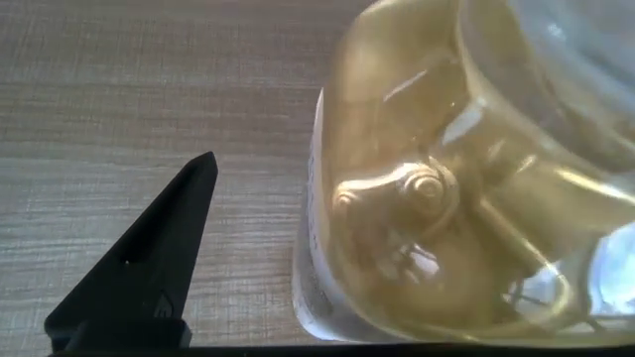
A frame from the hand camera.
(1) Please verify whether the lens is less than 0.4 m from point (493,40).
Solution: yes
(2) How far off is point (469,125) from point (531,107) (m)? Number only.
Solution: 0.058
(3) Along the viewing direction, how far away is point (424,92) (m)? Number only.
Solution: 0.218
